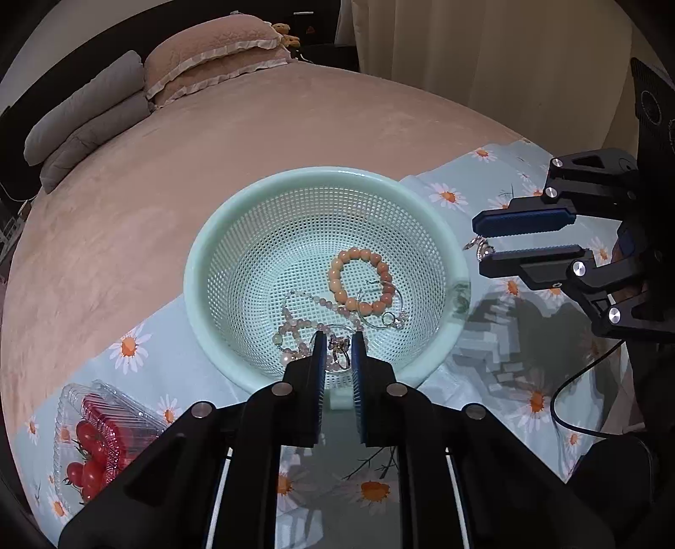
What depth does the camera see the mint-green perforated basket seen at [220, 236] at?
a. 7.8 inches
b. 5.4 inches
a
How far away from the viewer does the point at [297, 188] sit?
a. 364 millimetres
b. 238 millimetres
b
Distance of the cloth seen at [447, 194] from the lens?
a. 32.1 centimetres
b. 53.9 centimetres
a
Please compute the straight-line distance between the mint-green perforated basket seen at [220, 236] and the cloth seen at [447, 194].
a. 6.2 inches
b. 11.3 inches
b
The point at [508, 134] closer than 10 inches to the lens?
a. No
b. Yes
a
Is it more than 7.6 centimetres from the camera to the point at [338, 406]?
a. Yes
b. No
a
